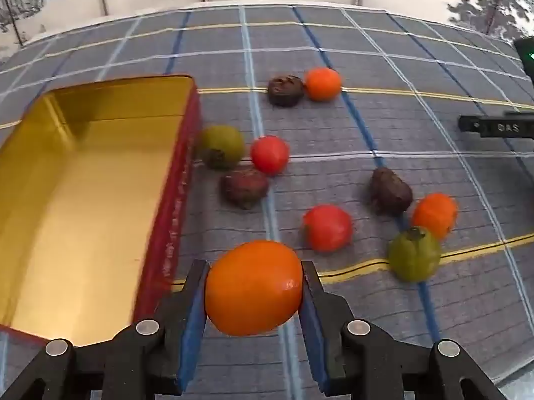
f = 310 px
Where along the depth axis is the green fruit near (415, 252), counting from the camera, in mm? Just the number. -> 174
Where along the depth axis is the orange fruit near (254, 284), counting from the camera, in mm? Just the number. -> 96
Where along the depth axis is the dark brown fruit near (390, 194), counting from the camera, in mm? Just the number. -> 207
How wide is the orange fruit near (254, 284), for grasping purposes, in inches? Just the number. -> 1.3
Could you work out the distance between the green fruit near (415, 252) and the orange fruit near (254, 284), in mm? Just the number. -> 130
